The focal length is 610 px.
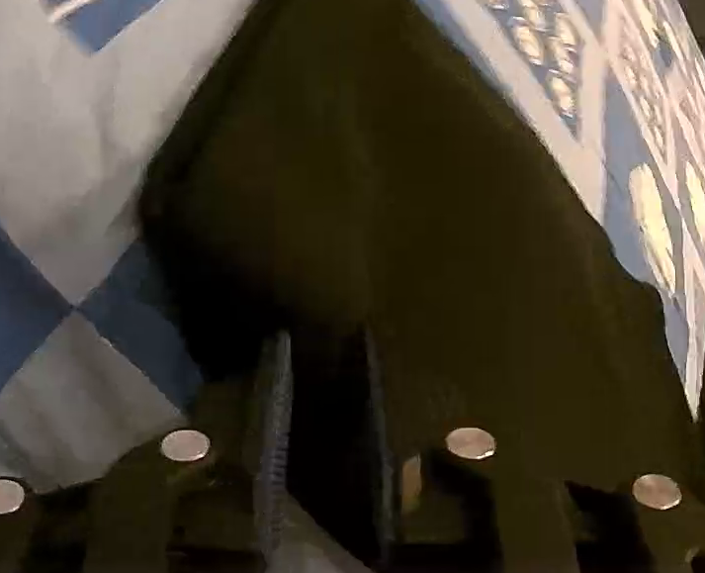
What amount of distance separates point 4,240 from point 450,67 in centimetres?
18.2

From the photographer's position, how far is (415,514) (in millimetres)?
73

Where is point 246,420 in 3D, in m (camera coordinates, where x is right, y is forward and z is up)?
(-0.015, 0.087, -0.020)

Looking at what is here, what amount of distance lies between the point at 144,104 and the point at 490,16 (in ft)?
0.840

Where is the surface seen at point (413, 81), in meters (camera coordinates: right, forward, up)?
(0.023, 0.215, 0.075)

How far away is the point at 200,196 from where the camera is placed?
14.2 cm

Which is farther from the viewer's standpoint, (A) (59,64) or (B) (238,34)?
(B) (238,34)

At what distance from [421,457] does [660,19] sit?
1.158 m

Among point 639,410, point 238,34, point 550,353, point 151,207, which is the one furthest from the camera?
point 639,410

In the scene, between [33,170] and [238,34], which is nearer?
[33,170]

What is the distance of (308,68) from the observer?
0.181m

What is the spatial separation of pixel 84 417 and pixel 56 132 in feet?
0.214

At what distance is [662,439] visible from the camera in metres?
0.343

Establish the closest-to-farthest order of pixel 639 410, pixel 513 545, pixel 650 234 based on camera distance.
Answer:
pixel 513 545 → pixel 639 410 → pixel 650 234

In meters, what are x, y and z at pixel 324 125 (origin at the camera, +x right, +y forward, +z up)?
(-0.008, 0.177, 0.048)

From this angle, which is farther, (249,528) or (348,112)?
(348,112)

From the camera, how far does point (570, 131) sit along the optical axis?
37.6cm

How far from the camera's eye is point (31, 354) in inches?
4.59

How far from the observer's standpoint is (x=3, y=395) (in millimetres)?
112

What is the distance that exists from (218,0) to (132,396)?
121mm

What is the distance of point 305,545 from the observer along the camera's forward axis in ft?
0.561

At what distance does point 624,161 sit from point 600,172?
8.5cm

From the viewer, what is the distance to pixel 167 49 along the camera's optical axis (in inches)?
5.98
